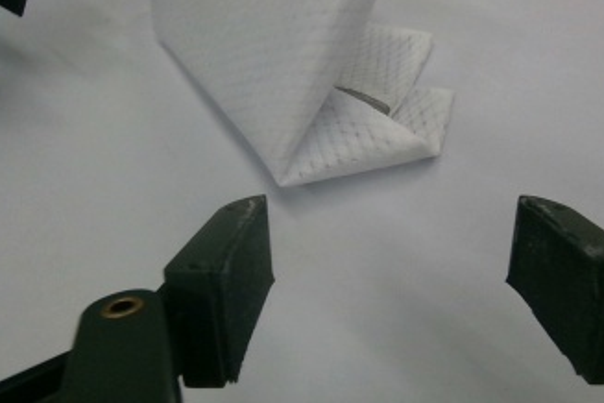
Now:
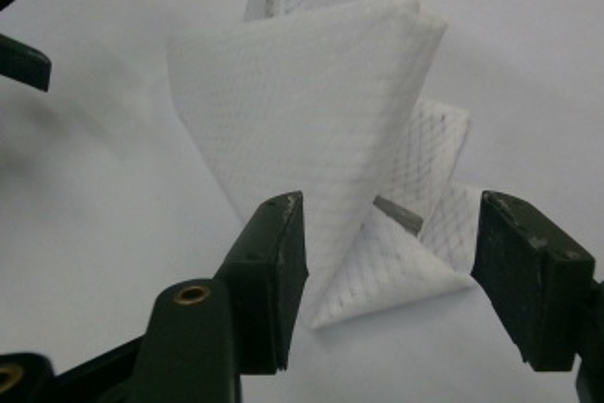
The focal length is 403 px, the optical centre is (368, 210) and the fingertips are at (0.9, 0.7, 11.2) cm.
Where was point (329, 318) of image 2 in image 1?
[300, 177]
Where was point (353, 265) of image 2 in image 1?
[323, 132]
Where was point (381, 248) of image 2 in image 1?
[351, 119]
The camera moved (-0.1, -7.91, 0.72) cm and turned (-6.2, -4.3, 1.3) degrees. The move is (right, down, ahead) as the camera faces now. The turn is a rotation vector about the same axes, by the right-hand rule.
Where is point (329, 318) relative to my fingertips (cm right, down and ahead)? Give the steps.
Match in image 1: (300, 177)
Lens distortion: small
With the camera's turn undone = (300, 177) rotated by (6.2, 4.3, -1.3) degrees = (329, 134)
Disparity in y = 134 - 318 = -184 px
Pixels from centre = 134 - 210 = -76 px
Depth = (focal length × move down - pixels from centre × move ahead) / disparity = (403 × (-7.91) - (-76) × 0.72) / (-184) = (-3187.73 - (-54.72)) / (-184) = -3133.01 / (-184) = 17.0 cm
Right of the camera = (x - centre x) × depth / focal length = (329 - 368) × 17.0 / 403 = -1.6 cm
Down from the camera = (y - centre y) × depth / focal length = (318 - 210) × 17.0 / 403 = 4.6 cm
From the fingertips = (right, down, depth) - fingertips = (-1.6, 4.6, 17.0) - (0.9, 0.7, 11.2) = (-2.5, 3.9, 5.8) cm
Between the fingers? no
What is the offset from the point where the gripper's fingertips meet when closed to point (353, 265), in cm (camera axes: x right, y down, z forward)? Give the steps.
Match in image 1: (323, 132)
Lens distortion: small
With the camera's turn undone = (323, 132) rotated by (6.2, 4.3, -1.3) degrees = (350, 87)
Disparity in y = 87 - 265 = -178 px
Pixels from centre = 87 - 210 = -123 px
Depth = (focal length × move down - pixels from centre × move ahead) / disparity = (403 × (-7.91) - (-123) × 0.72) / (-178) = (-3187.73 - (-88.56)) / (-178) = -3099.17 / (-178) = 17.4 cm
Right of the camera = (x - centre x) × depth / focal length = (353 - 368) × 17.4 / 403 = -0.6 cm
Down from the camera = (y - centre y) × depth / focal length = (265 - 210) × 17.4 / 403 = 2.4 cm
From the fingertips = (right, down, depth) - fingertips = (-0.6, 2.4, 17.4) - (0.9, 0.7, 11.2) = (-1.5, 1.7, 6.2) cm
Between the fingers? no
